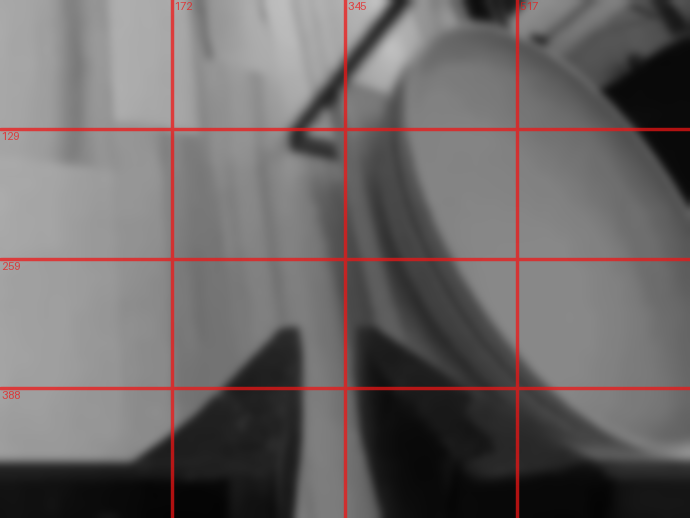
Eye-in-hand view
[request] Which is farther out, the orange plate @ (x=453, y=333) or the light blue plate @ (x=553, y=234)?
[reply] The light blue plate
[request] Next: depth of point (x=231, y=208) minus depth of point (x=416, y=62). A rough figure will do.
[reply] Around 3 cm
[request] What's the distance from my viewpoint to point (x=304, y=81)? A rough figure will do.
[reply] Around 31 cm
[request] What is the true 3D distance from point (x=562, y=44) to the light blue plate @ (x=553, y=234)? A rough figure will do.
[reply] Around 246 cm
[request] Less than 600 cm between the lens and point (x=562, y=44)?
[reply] Yes
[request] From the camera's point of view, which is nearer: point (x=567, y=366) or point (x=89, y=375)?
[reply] Point (x=89, y=375)
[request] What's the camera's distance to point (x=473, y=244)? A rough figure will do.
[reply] Around 24 cm
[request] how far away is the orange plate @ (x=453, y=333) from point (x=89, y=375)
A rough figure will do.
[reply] Around 13 cm
